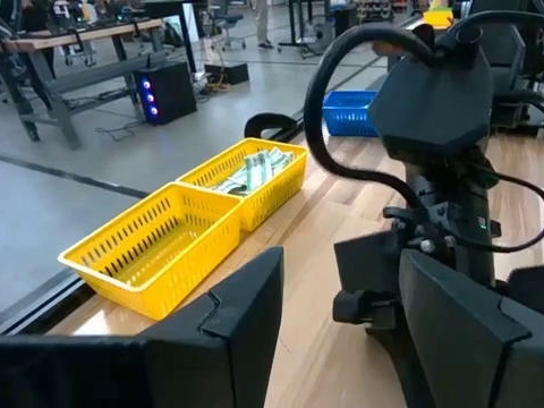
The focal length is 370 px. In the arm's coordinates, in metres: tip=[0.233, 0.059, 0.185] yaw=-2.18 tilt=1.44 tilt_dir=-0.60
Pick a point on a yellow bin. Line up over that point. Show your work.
Yellow bin: at (147, 256)
Where the gripper would land: below the image
Error right in the image ≈ -0.206 m
Error up in the image ≈ 0.255 m
Image right, in the arm's axes = (cos(yaw), sin(yaw)) = (cos(-2.18), sin(-2.18)) = (-0.572, -0.820)
Image up, in the arm's axes = (-sin(yaw), cos(yaw)) = (0.820, -0.572)
Move = error right × image right + error up × image up = -0.206 × (-0.572, -0.820) + 0.255 × (0.820, -0.572) = (0.327, 0.023) m
New position = tip + move = (0.233, 0.059) + (0.327, 0.023) = (0.560, 0.082) m
Length of the move = √(0.327² + 0.023²) = 0.328 m
Lined up before the move (within 0.02 m)? 0.328 ≥ 0.02, so no
